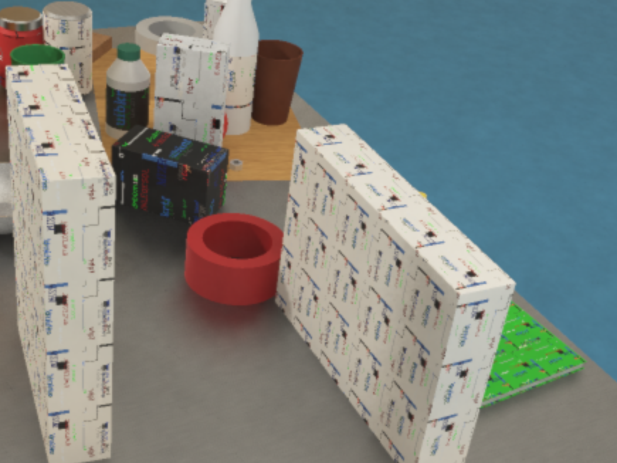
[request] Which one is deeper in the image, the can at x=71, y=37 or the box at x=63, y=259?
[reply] The can.
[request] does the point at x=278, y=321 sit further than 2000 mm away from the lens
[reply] No.
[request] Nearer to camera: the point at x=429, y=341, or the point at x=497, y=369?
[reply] The point at x=429, y=341.
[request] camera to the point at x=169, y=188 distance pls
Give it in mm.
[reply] 1179 mm.
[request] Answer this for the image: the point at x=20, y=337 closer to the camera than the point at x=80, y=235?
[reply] No.
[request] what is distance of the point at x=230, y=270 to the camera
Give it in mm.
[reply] 1045 mm.
